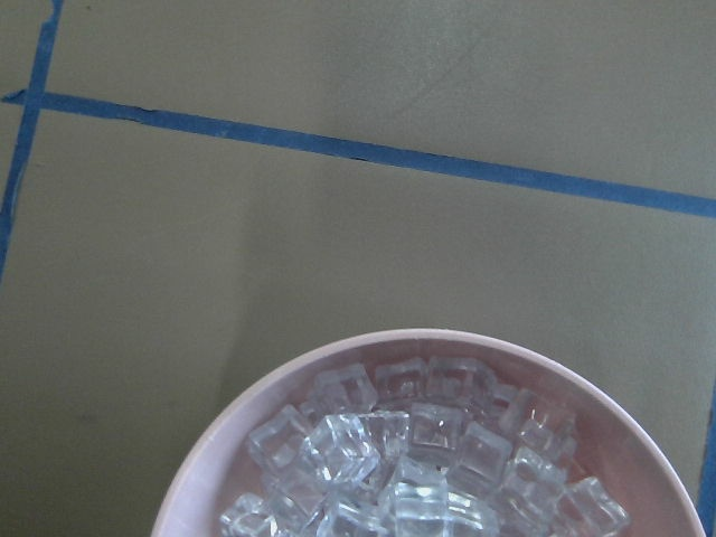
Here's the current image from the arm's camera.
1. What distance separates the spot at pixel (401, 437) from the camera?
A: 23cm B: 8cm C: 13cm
A
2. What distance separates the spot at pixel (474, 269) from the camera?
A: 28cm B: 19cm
A
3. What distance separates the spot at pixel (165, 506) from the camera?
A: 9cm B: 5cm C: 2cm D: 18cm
D
